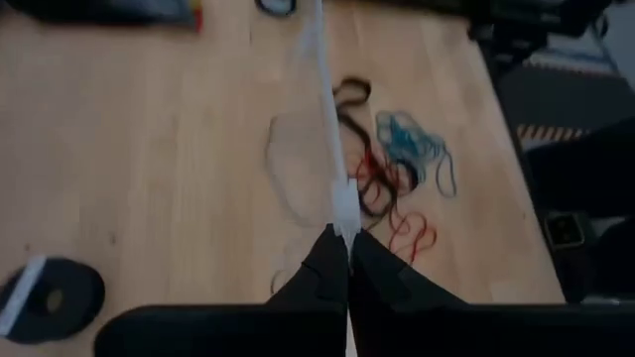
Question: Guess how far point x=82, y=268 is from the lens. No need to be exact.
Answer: 281 mm

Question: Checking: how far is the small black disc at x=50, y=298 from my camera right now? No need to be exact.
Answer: 268 mm

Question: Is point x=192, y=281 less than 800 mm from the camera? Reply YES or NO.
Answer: YES

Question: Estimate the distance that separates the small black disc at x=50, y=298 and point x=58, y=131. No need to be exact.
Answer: 182 mm

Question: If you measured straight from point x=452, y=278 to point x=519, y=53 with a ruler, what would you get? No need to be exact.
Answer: 563 mm

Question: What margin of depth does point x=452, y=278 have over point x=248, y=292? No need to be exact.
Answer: 65 mm

